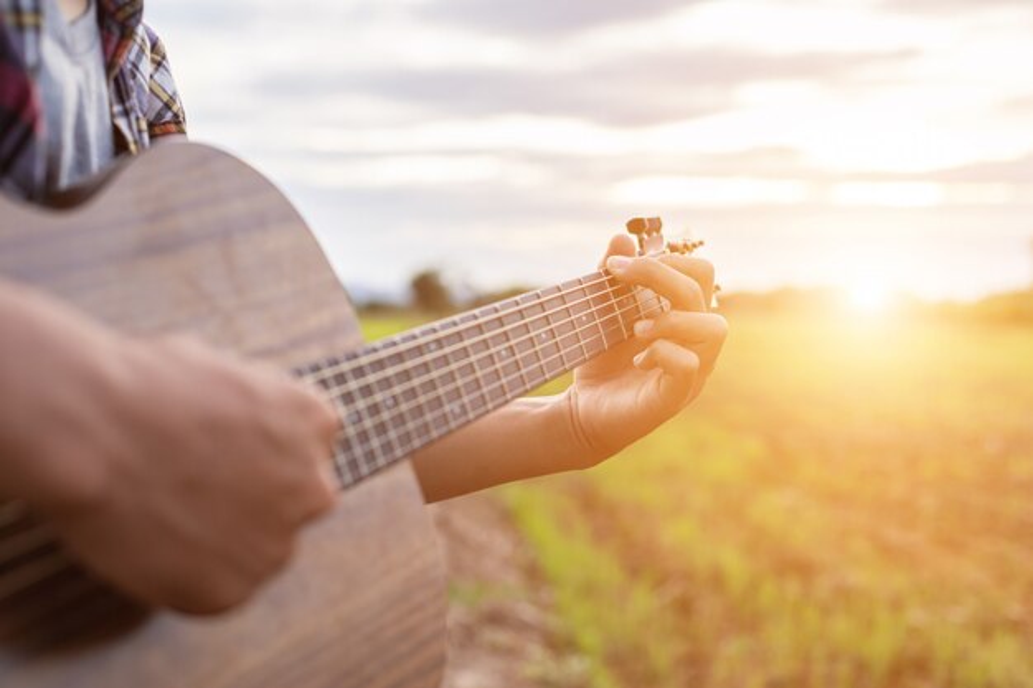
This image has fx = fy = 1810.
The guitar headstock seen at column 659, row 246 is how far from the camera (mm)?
1497 mm
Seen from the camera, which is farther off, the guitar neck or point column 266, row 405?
the guitar neck
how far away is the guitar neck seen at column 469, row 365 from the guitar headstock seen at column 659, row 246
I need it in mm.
296 mm
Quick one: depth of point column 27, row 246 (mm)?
1071 mm
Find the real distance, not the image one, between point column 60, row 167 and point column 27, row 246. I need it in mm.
74 mm
